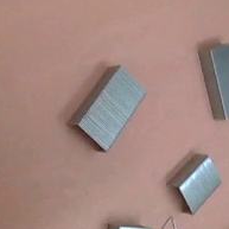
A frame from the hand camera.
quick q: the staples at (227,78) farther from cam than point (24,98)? Yes
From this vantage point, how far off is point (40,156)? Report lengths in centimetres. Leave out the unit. 12.5
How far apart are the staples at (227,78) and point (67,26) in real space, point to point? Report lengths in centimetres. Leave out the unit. 6.2
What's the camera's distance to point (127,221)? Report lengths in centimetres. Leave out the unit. 14.0
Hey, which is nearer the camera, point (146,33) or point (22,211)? point (22,211)
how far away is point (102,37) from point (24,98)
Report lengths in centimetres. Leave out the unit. 3.1
